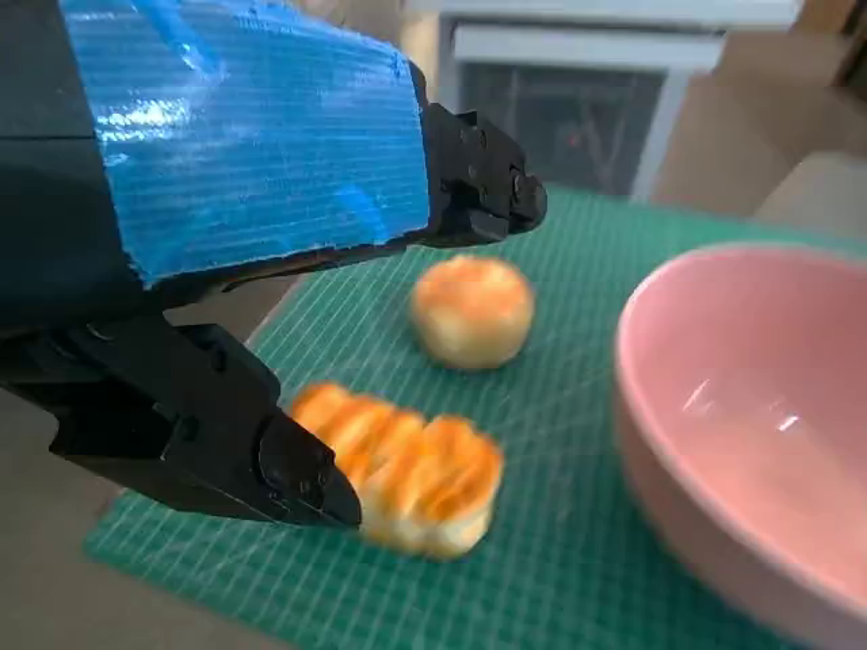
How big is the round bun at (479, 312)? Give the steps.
True span ≈ 7.6 cm
Edges: (411, 312), (533, 312)
Span in the image = 533 - 411 = 122 px
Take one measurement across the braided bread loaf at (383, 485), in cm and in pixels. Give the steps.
True span ≈ 6.0 cm
Edges: (370, 539), (403, 411)
Span in the image = √((403 - 370)² + (539 - 411)²) = 132 px
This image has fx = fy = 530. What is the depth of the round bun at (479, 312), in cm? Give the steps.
Distance from the camera = focal length · true span / span in the image = 530 · 7.6 / 122 = 33.0 cm
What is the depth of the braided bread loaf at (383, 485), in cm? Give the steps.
Distance from the camera = focal length · true span / span in the image = 530 · 6.0 / 132 = 24.1 cm
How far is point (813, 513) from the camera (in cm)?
26.3
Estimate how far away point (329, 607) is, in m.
0.23
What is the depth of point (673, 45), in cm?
104.3
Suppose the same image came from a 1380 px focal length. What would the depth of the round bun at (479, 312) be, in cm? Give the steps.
Distance from the camera = focal length · true span / span in the image = 1380 · 7.6 / 122 = 86.0 cm
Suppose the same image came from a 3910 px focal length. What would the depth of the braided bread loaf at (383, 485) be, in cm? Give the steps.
Distance from the camera = focal length · true span / span in the image = 3910 · 6.0 / 132 = 177.7 cm
